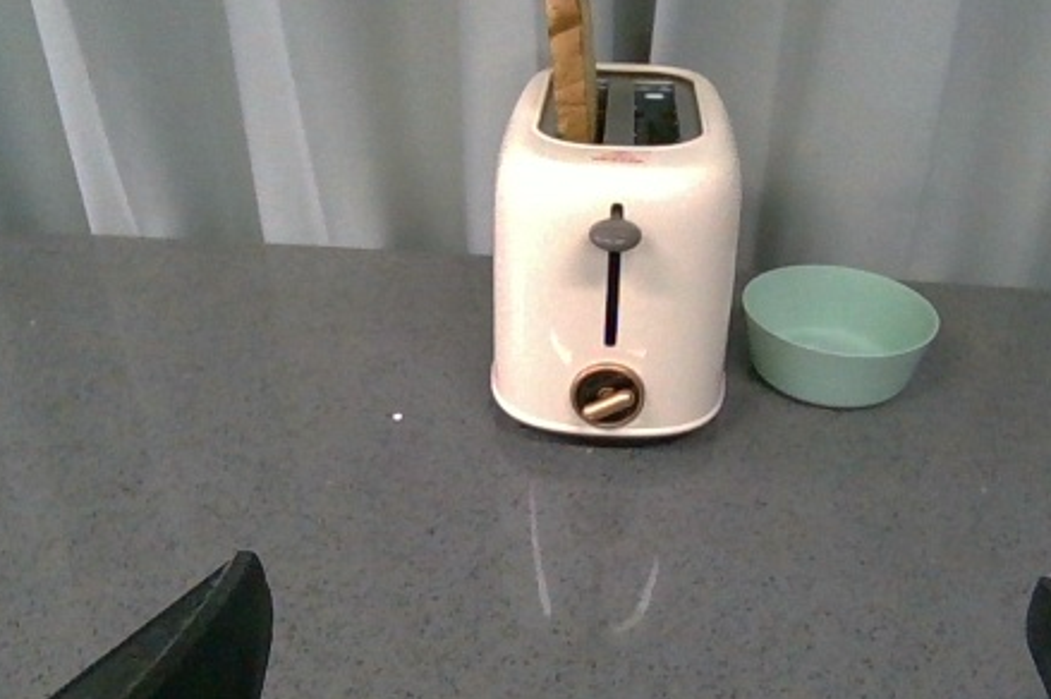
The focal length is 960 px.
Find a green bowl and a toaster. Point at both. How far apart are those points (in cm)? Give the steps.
Green bowl: at (827, 355), depth ≈ 55.6 cm
Toaster: at (618, 223), depth ≈ 44.9 cm
Offset across the image ≈ 14.0 cm
Depth offset = 55.6 − 44.9 = 10.7 cm
Total distance = √(offset across the image² + depth offset²) = √(14.0² + 10.7²) = 17.6 cm
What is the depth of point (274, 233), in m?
0.786
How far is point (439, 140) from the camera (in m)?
0.739
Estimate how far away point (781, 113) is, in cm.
69.7
